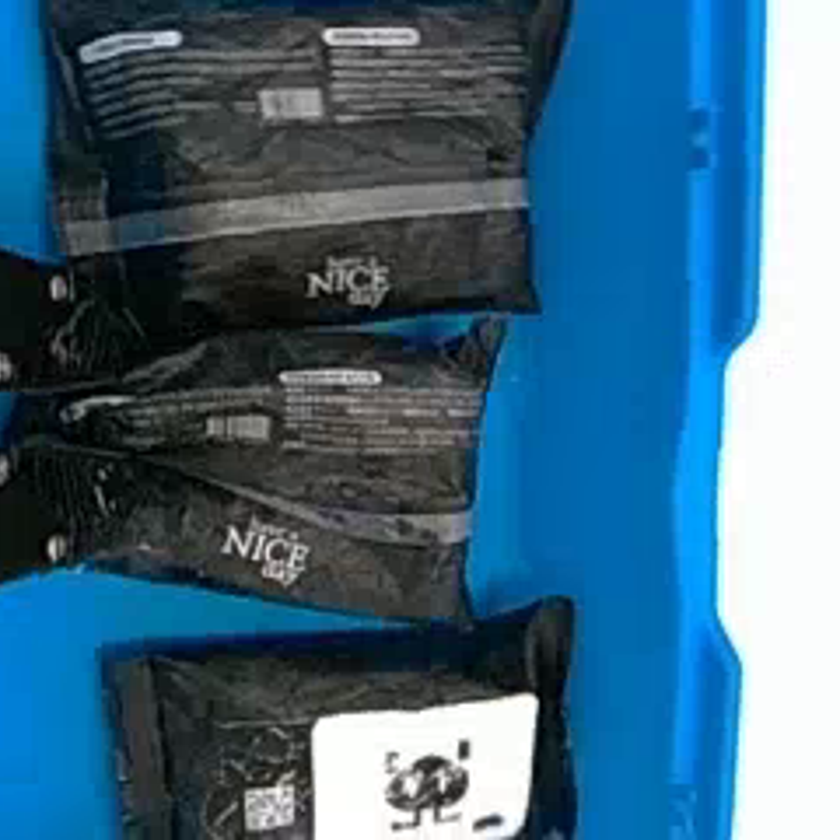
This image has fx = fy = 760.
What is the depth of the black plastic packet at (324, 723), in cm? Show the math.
True size ≈ 13.5 cm
Edges: (114, 727), (565, 719)
Size in pixels = √((565 - 114)² + (727 - 719)²) = 451 px
Depth = focal length × true size / size in pixels = 760 × 13.5 / 451 = 22.7 cm
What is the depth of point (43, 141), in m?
0.186
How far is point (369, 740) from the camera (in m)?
0.213
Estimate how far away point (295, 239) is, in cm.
18.5
